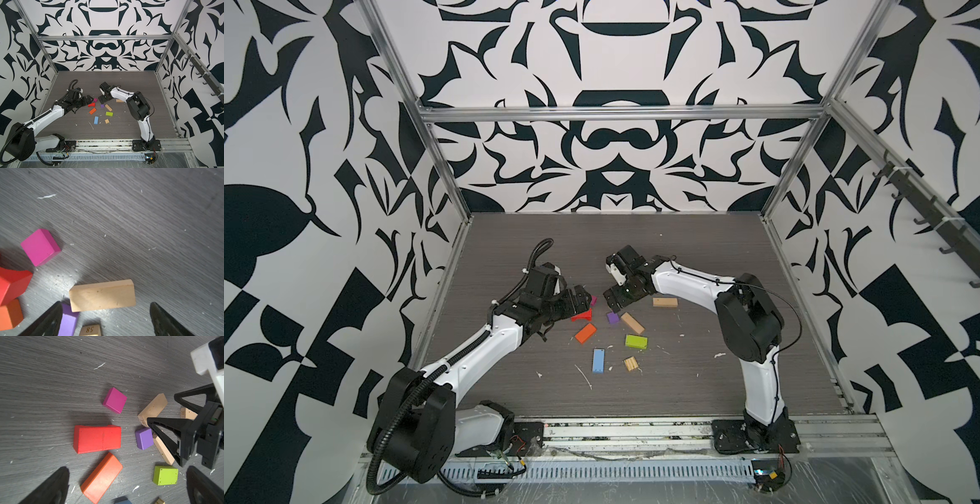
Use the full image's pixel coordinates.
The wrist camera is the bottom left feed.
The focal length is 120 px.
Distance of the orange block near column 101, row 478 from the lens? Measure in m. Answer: about 0.174 m
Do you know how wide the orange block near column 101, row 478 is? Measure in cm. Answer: about 3.2 cm
